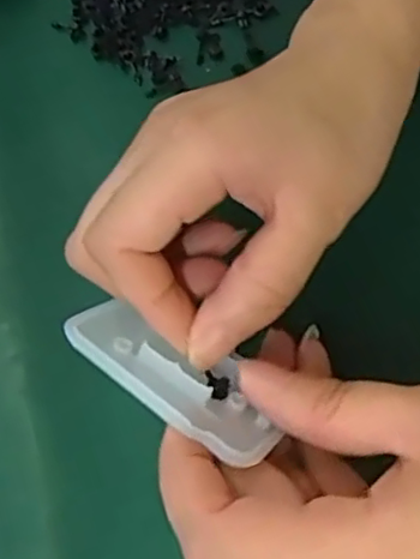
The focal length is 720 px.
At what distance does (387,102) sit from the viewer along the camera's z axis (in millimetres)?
221

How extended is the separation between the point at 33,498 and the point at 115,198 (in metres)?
0.11

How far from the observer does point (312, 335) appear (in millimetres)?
246

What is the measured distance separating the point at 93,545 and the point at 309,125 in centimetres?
15.3

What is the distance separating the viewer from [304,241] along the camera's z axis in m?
0.21

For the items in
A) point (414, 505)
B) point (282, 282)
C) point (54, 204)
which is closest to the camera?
point (414, 505)

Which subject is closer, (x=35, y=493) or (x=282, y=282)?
(x=282, y=282)

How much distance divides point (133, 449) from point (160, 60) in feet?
0.53

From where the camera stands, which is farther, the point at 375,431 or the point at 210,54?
the point at 210,54

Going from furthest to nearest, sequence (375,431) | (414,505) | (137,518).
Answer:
1. (137,518)
2. (375,431)
3. (414,505)

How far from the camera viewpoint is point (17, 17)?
0.32 m

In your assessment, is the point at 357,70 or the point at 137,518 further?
the point at 137,518

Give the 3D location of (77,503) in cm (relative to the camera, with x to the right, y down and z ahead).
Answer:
(-4.4, 7.2, 25.9)

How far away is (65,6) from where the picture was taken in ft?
1.06

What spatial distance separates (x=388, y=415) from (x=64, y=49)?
22.3 centimetres

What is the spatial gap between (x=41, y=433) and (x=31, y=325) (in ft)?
0.12

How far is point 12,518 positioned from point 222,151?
144mm

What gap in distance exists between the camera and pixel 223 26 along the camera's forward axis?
0.32 metres

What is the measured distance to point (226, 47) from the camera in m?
0.31

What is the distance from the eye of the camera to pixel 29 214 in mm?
288

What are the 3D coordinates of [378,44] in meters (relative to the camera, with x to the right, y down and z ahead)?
(0.054, -0.075, 0.221)

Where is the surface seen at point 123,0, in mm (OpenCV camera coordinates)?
(-41, -129, 319)

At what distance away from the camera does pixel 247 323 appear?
0.21 m
